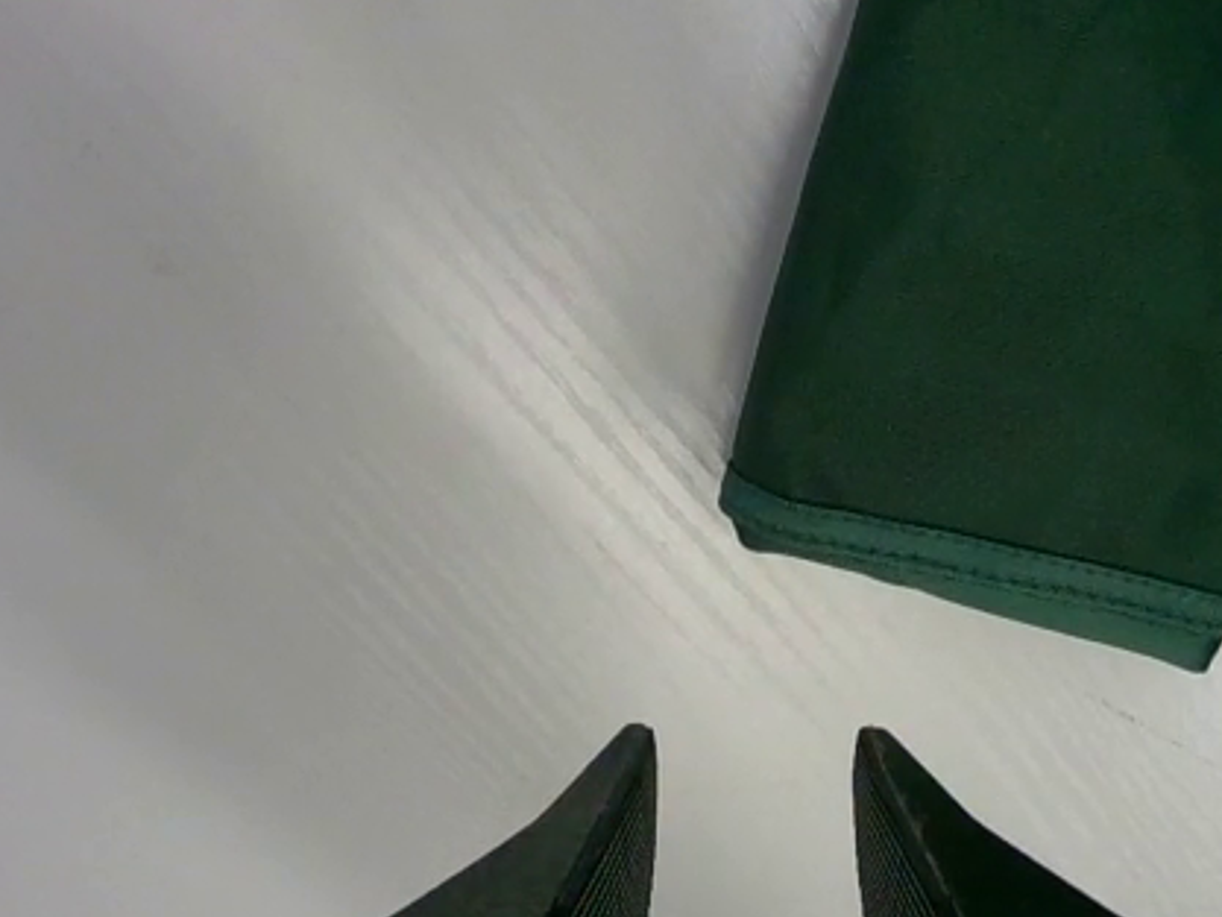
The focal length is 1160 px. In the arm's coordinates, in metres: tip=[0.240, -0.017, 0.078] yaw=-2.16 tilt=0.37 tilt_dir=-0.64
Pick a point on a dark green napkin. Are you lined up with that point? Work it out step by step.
Dark green napkin: pixel (1147, 150)
Going straight down, the gripper lands at: (746, 530)
Error right in the image ≈ 0.055 m
Error up in the image ≈ 0.068 m
Image right, in the arm's axes = (cos(yaw), sin(yaw)) = (cos(-2.16), sin(-2.16)) = (-0.556, -0.831)
Image up, in the arm's axes = (-sin(yaw), cos(yaw)) = (0.831, -0.556)
Move = error right × image right + error up × image up = 0.055 × (-0.556, -0.831) + 0.068 × (0.831, -0.556) = (0.026, -0.084) m
Goal = tip + move = (0.240, -0.017) + (0.026, -0.084) = (0.266, -0.101) m
Length of the move = √(0.026² + (-0.084)²) = 0.088 m
Lined up (within 0.02 m)? 0.088 ≥ 0.02, so no
